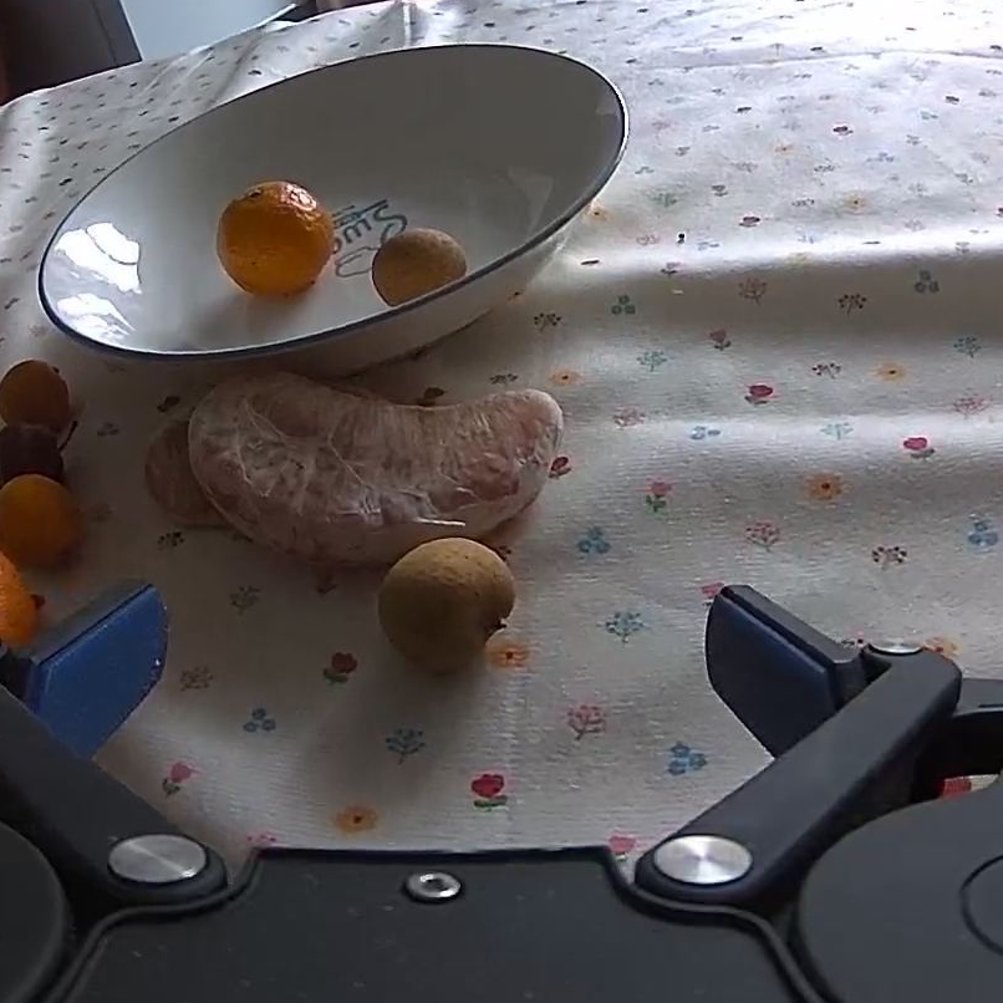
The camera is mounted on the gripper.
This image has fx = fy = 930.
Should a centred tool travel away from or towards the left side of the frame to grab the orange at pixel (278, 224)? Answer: Towards.
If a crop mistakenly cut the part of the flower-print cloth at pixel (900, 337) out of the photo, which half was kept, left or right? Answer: Left.
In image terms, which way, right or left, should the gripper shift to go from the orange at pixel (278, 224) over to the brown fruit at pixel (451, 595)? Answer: Right.
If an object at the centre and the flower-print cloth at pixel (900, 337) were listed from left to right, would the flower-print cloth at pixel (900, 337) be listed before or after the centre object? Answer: After.
